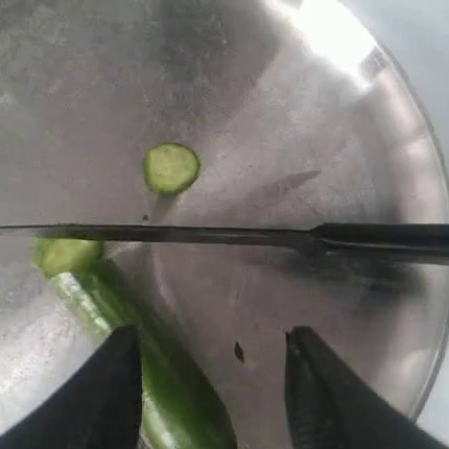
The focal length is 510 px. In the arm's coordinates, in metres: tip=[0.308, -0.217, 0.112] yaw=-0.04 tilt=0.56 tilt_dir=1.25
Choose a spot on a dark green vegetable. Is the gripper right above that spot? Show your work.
Dark green vegetable: pixel (173, 392)
Where the gripper would land: (179, 348)
Error right in the image ~ -0.003 m
Error up in the image ~ -0.013 m
Image right, in the arm's axes = (cos(yaw), sin(yaw)) = (cos(-0.04), sin(-0.04)) = (0.999, -0.040)
Image up, in the arm's axes = (-sin(yaw), cos(yaw)) = (0.040, 0.999)
Move = error right * image right + error up * image up = -0.003 * (0.999, -0.040) + (-0.013) * (0.040, 0.999) = (-0.004, -0.013) m
Goal = tip + move = (0.308, -0.217) + (-0.004, -0.013) = (0.304, -0.230) m
Length of the move = sqrt((-0.004)**2 + (-0.013)**2) = 0.014 m
Lined up (within 0.02 m)? 0.014 < 0.02, so yes
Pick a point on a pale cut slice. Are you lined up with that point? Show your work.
Pale cut slice: pixel (171, 166)
Where the gripper would land: (179, 348)
Error right in the image ~ -0.003 m
Error up in the image ~ 0.072 m
Image right, in the arm's axes = (cos(yaw), sin(yaw)) = (cos(-0.04), sin(-0.04)) = (0.999, -0.040)
Image up, in the arm's axes = (-sin(yaw), cos(yaw)) = (0.040, 0.999)
Move = error right * image right + error up * image up = -0.003 * (0.999, -0.040) + 0.072 * (0.040, 0.999) = (0.000, 0.072) m
Goal = tip + move = (0.308, -0.217) + (0.000, 0.072) = (0.308, -0.145) m
Length of the move = sqrt(0.000**2 + 0.072**2) = 0.072 m
Lined up (within 0.02 m)? 0.072 >= 0.02, so no
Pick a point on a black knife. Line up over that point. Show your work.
Black knife: pixel (159, 234)
Where the gripper would land: (179, 348)
Error right in the image ~ -0.007 m
Error up in the image ~ 0.045 m
Image right, in the arm's axes = (cos(yaw), sin(yaw)) = (cos(-0.04), sin(-0.04)) = (0.999, -0.040)
Image up, in the arm's axes = (-sin(yaw), cos(yaw)) = (0.040, 0.999)
Move = error right * image right + error up * image up = -0.007 * (0.999, -0.040) + 0.045 * (0.040, 0.999) = (-0.005, 0.045) m
Goal = tip + move = (0.308, -0.217) + (-0.005, 0.045) = (0.303, -0.172) m
Length of the move = sqrt((-0.005)**2 + 0.045**2) = 0.045 m
Lined up already (within 0.02 m)? 0.045 >= 0.02, so no
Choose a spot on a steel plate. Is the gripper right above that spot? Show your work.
Steel plate: pixel (367, 115)
Where the gripper would land: (179, 348)
Error right in the image ~ 0.084 m
Error up in the image ~ 0.100 m
Image right, in the arm's axes = (cos(yaw), sin(yaw)) = (cos(-0.04), sin(-0.04)) = (0.999, -0.040)
Image up, in the arm's axes = (-sin(yaw), cos(yaw)) = (0.040, 0.999)
Move = error right * image right + error up * image up = 0.084 * (0.999, -0.040) + 0.100 * (0.040, 0.999) = (0.088, 0.097) m
Goal = tip + move = (0.308, -0.217) + (0.088, 0.097) = (0.396, -0.120) m
Length of the move = sqrt(0.088**2 + 0.097**2) = 0.131 m
Lined up (within 0.02 m)? 0.131 >= 0.02, so no
